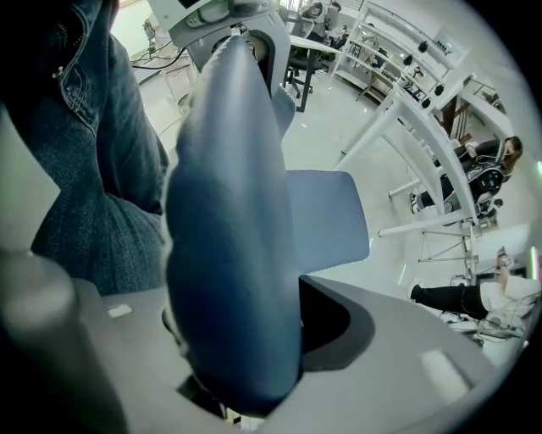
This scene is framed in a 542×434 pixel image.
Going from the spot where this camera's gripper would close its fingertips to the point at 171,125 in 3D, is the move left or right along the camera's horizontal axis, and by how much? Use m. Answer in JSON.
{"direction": "left", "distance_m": 1.021}

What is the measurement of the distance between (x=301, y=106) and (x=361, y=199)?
116.1 cm

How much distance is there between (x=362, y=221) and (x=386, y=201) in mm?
1022

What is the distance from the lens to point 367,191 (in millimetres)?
1032

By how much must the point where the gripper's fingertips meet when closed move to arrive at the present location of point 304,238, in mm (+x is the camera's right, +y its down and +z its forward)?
(127, 33, 308)

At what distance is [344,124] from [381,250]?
150.6 cm

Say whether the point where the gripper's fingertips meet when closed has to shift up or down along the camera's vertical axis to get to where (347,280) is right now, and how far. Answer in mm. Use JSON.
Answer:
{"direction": "down", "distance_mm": 450}

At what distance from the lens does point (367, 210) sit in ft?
3.203

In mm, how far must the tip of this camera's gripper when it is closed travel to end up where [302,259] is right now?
330

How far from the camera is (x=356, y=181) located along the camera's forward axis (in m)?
1.044

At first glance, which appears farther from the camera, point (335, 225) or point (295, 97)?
point (295, 97)

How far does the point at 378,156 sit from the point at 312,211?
1.559 meters

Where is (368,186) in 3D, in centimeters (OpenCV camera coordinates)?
(97.8, -25.3, 104.9)

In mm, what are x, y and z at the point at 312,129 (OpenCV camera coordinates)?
(456, -876, 1165)

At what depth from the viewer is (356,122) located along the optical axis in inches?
53.36

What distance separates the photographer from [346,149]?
1.077m

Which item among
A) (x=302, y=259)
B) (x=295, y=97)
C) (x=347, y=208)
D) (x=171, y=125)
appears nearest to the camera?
(x=302, y=259)

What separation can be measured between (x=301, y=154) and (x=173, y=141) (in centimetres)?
122.0

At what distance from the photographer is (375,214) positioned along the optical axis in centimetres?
97.8

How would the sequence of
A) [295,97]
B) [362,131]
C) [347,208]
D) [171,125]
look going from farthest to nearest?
1. [295,97]
2. [171,125]
3. [362,131]
4. [347,208]

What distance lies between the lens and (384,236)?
2.890 feet

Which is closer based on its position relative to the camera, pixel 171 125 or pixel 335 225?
pixel 335 225

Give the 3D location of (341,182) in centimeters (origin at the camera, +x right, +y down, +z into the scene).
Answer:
(31.1, -12.9, 49.4)

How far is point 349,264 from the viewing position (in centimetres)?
83.9

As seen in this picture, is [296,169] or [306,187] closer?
[306,187]

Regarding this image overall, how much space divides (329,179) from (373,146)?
59.07 inches

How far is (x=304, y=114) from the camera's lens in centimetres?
122.5
